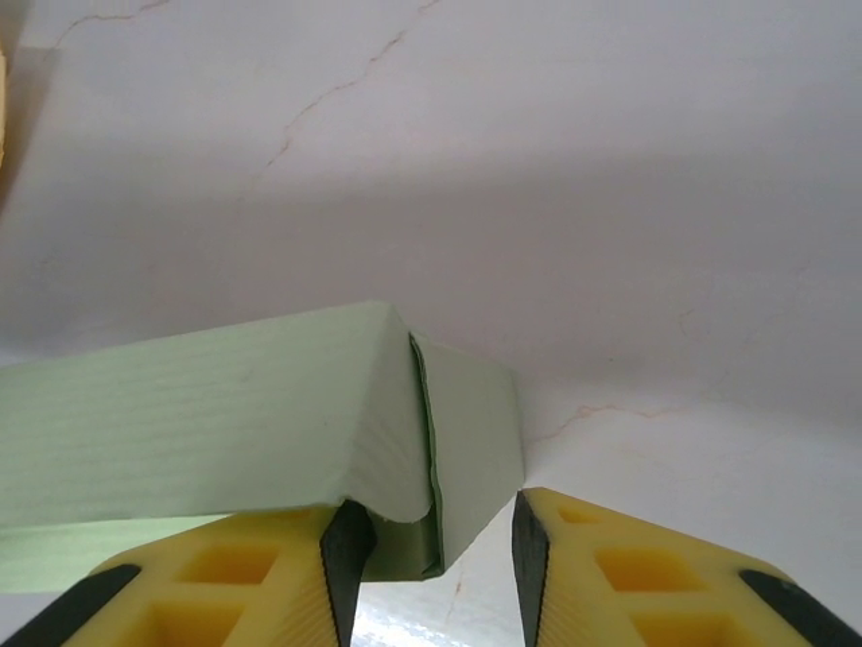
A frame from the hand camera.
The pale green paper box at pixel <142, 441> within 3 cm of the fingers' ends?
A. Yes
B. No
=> B. No
